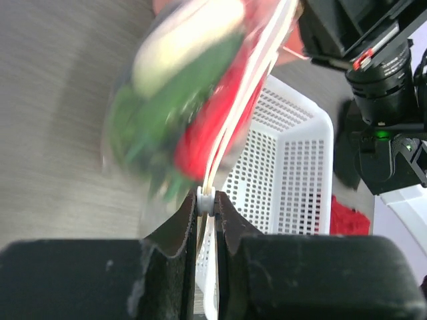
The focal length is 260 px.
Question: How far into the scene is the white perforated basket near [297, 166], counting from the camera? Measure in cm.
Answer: ~52.8 cm

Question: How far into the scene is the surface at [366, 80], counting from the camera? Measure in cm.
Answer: ~26.2 cm

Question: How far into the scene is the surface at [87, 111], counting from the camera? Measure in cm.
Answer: ~33.4 cm

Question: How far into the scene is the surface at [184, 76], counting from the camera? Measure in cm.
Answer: ~17.1 cm

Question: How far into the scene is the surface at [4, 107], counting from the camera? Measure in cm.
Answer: ~28.2 cm

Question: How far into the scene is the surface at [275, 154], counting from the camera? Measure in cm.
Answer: ~55.1 cm

